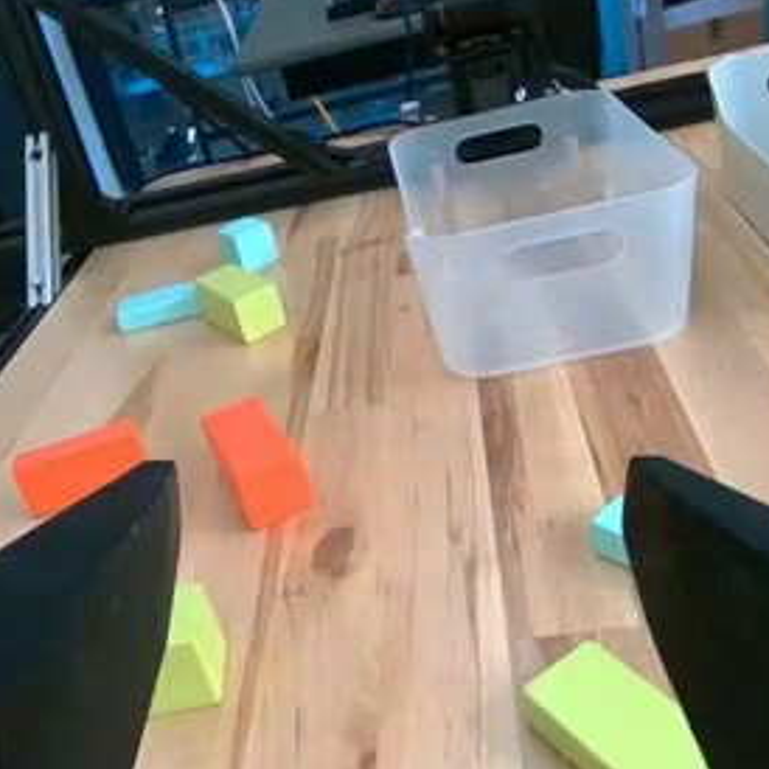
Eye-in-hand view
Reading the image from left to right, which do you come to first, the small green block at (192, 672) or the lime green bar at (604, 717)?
the small green block
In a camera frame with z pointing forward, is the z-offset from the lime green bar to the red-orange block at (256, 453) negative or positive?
positive
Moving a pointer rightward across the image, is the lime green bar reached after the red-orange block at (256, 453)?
yes
